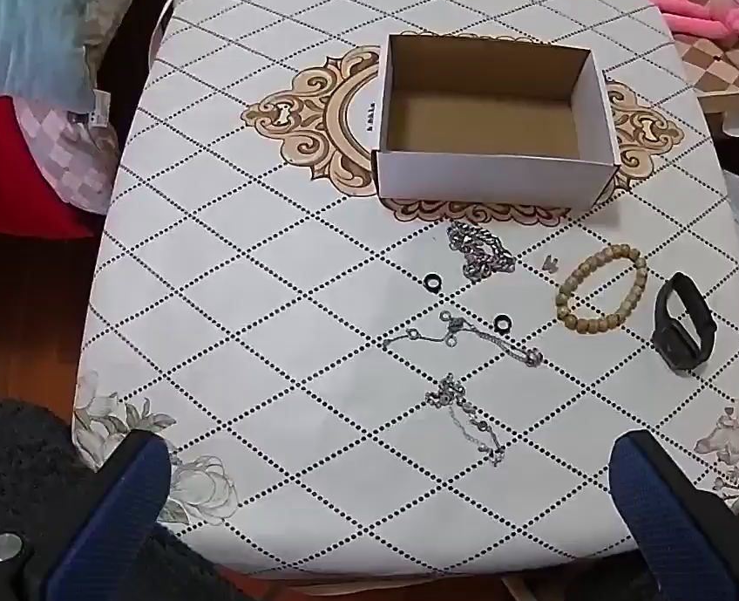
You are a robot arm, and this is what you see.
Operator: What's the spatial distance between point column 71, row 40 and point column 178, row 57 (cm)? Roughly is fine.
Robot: The distance is about 13 centimeters.
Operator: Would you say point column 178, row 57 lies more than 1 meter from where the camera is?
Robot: no
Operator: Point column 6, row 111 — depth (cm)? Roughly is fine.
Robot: Around 50 centimeters.
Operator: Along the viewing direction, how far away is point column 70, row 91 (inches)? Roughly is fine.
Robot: 19 inches or so.
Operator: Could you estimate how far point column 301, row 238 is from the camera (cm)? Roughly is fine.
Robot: Its depth is about 42 centimeters.
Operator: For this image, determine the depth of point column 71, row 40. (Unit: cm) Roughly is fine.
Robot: Close to 46 centimeters.
